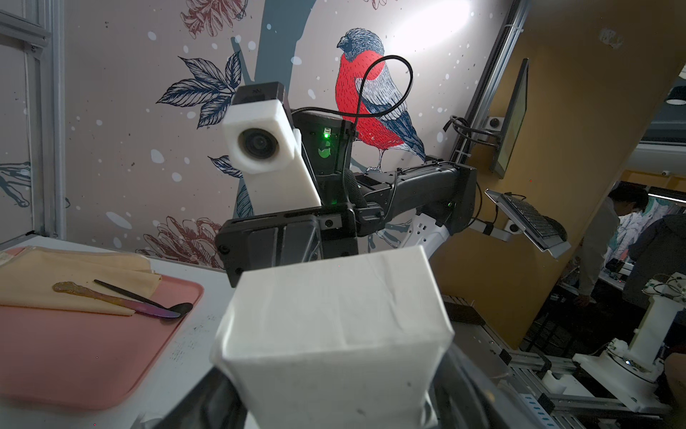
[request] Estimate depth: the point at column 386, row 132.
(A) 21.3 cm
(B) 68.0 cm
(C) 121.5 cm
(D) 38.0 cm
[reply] B
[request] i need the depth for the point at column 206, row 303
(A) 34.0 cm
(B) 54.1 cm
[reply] B
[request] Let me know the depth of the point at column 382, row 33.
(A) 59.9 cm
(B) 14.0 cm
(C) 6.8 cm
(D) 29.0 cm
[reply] A
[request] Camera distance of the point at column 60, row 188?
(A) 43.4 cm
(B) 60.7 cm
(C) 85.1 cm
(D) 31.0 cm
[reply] B
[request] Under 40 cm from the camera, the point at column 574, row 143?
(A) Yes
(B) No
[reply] B
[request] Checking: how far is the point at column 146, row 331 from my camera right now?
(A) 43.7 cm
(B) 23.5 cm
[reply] A
